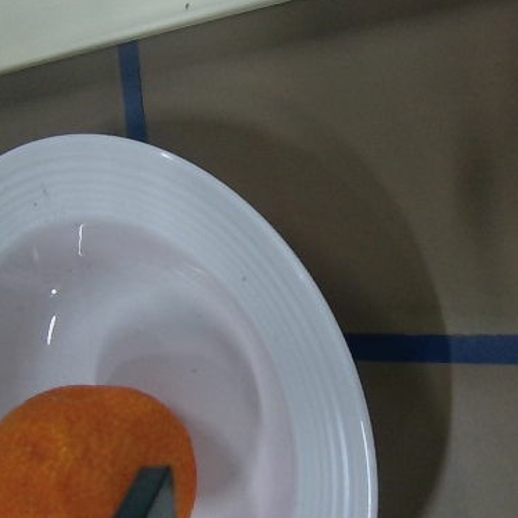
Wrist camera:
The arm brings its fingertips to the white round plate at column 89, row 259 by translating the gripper 102 mm left, 43 mm up and 93 mm forward.
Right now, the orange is 106 mm from the gripper tips.
